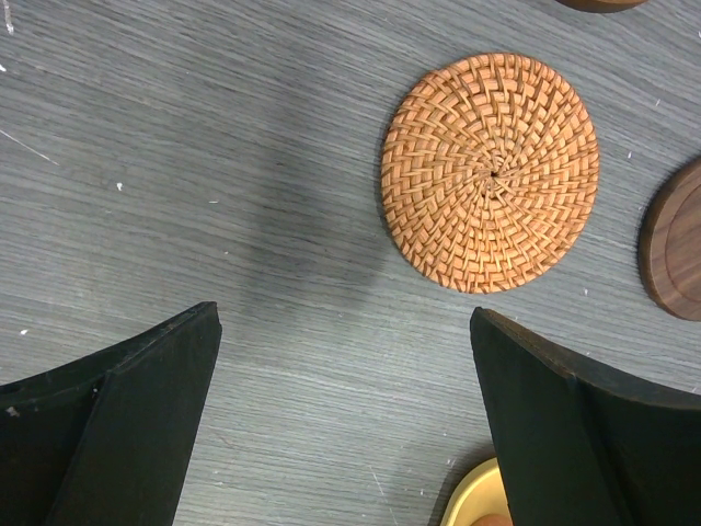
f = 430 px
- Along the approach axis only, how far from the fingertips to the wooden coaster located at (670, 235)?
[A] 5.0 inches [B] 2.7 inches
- [B]
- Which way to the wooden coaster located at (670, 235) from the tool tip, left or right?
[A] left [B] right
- [B]
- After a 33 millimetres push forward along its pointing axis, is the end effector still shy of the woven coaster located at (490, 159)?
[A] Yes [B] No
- [A]
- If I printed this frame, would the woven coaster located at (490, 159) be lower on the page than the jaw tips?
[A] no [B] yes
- [A]
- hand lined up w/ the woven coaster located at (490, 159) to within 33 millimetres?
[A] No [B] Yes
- [A]
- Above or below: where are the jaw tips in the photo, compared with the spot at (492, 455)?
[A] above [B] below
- [A]
